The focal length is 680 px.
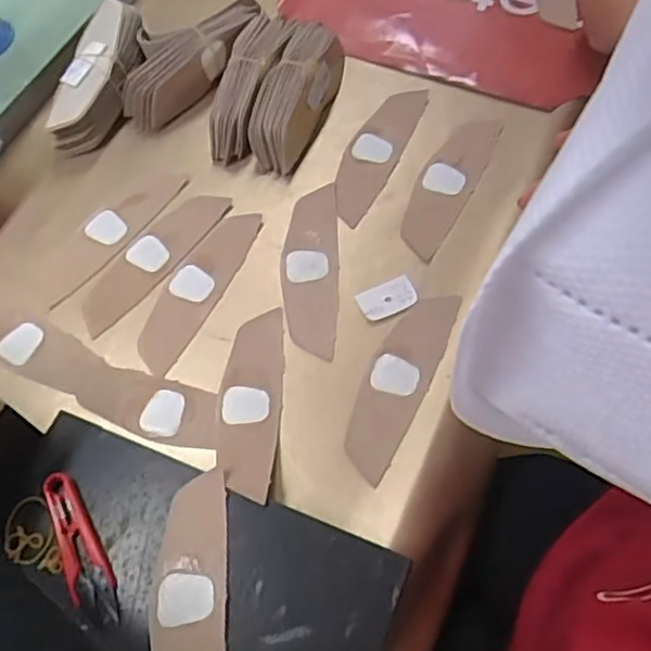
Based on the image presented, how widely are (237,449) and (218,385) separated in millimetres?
61

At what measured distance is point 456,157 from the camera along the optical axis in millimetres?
657

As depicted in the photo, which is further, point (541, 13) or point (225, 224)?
point (541, 13)

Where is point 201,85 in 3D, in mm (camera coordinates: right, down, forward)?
(-129, -249, 702)

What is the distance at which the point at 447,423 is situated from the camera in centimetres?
54.6

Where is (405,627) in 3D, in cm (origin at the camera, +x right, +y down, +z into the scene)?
(6.0, 22.7, 50.9)

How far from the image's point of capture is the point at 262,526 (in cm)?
49.0

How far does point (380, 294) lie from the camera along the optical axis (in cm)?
59.7

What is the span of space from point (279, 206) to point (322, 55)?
0.159m

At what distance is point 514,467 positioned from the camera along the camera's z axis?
635mm

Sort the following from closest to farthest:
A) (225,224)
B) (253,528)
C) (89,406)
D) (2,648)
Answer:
1. (2,648)
2. (253,528)
3. (89,406)
4. (225,224)

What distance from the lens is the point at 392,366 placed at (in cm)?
56.6

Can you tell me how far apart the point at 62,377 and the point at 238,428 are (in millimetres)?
161

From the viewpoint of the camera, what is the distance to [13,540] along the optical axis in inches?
19.31

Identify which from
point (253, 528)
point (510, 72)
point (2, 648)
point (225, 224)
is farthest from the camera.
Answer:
point (510, 72)

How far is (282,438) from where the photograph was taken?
0.541 m

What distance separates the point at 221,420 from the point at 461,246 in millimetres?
263

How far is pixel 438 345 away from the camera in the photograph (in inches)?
22.52

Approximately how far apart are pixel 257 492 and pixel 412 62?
1.589ft

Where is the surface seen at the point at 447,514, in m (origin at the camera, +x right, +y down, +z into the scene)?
(0.095, 0.147, 0.525)

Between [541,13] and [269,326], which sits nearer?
[269,326]

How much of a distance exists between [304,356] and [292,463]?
0.095m

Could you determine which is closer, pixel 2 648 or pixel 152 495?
pixel 2 648
